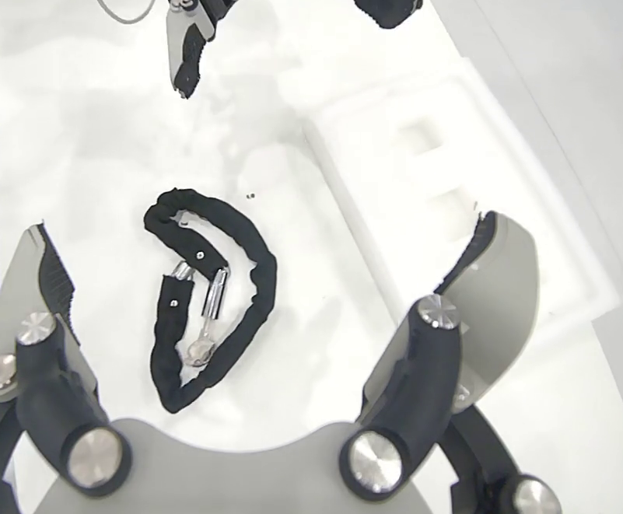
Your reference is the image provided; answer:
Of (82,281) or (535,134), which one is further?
(535,134)

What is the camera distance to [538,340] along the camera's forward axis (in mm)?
391

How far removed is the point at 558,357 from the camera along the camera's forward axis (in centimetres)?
42.6

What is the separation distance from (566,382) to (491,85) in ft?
3.457

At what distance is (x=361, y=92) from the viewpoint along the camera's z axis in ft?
1.344

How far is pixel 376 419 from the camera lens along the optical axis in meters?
0.072

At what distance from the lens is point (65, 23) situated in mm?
416

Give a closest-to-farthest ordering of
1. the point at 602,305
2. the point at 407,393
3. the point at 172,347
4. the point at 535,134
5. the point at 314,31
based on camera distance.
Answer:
the point at 407,393
the point at 172,347
the point at 602,305
the point at 314,31
the point at 535,134

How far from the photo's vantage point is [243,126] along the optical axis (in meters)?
0.425

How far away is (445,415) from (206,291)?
0.341 m

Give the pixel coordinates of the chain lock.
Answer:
[266,275]

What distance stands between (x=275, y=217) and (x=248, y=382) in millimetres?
173

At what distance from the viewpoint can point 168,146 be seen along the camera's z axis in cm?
40.8

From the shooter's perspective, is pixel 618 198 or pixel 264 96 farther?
pixel 618 198

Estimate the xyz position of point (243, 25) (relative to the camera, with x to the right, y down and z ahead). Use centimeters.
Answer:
(-9.0, -30.9, 45.1)

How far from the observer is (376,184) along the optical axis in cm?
39.7

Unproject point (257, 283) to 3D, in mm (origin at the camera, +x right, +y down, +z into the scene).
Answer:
(-59, 28, 381)

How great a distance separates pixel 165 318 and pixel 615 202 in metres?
1.334
